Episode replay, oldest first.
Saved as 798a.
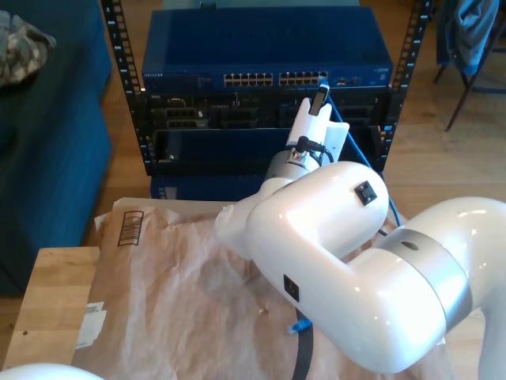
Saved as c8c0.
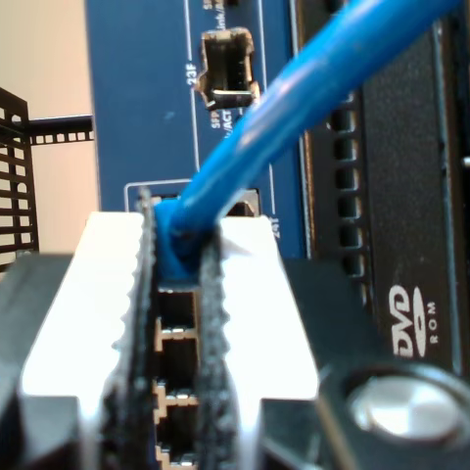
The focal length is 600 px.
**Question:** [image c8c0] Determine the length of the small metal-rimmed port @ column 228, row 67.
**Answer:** 1.7 centimetres

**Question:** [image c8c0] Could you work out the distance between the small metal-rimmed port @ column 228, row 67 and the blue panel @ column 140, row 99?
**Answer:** 2.1 centimetres

